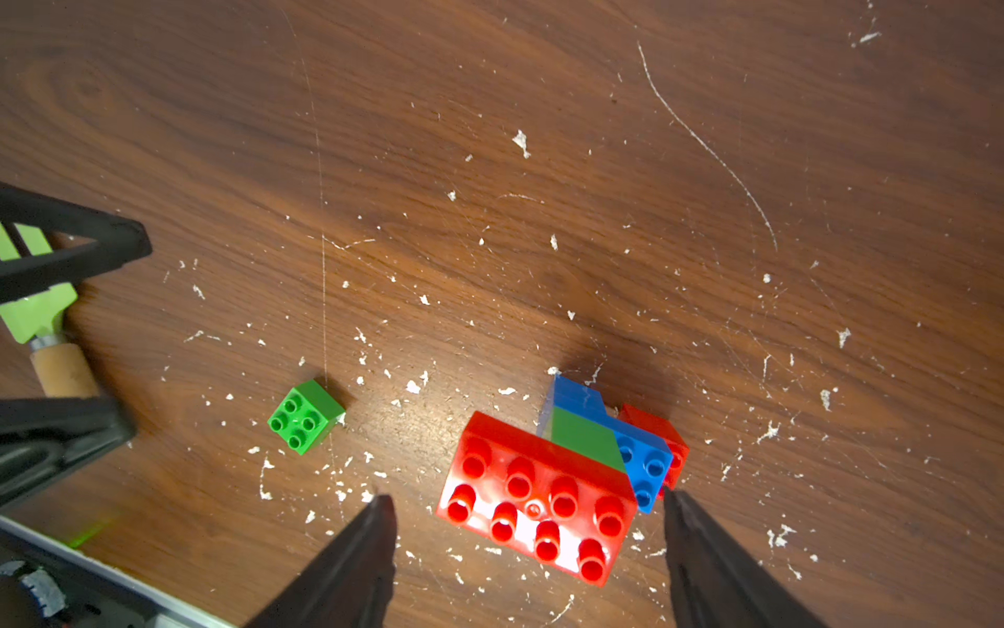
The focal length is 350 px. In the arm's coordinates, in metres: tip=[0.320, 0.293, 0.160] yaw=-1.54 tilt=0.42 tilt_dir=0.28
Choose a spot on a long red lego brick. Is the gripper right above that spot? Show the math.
Long red lego brick: at (527, 493)
Where the gripper would land: (527, 477)
Offset right in the picture ≈ 0.001 m
Offset up in the picture ≈ -0.005 m
Picture right, in the arm's axes = (cos(yaw), sin(yaw)) = (cos(-1.54), sin(-1.54)) = (0.031, -1.000)
Picture up, in the arm's axes = (-sin(yaw), cos(yaw)) = (1.000, 0.031)
Move = offset right × picture right + offset up × picture up = 0.001 × (0.031, -1.000) + (-0.005) × (1.000, 0.031) = (-0.005, -0.001) m
New position = tip + move = (0.320, 0.293) + (-0.005, -0.001) = (0.315, 0.292) m
Length of the move = √((-0.005)² + (-0.001)²) = 0.005 m
Lined up (within 0.02 m)? 0.005 < 0.02, so yes
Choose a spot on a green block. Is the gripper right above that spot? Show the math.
Green block: at (308, 413)
Where the gripper would land: (527, 477)
Offset right in the picture ≈ -0.152 m
Offset up in the picture ≈ -0.016 m, ignoring height (the point only appears above the landing spot because of the viewpoint)
Picture right, in the arm's axes = (cos(yaw), sin(yaw)) = (cos(-1.54), sin(-1.54)) = (0.031, -1.000)
Picture up, in the arm's axes = (-sin(yaw), cos(yaw)) = (1.000, 0.031)
Move = offset right × picture right + offset up × picture up = -0.152 × (0.031, -1.000) + (-0.016) × (1.000, 0.031) = (-0.021, 0.152) m
New position = tip + move = (0.320, 0.293) + (-0.021, 0.152) = (0.299, 0.445) m
Length of the move = √((-0.021)² + 0.152²) = 0.153 m
Lined up (within 0.02 m)? 0.153 ≥ 0.02, so no
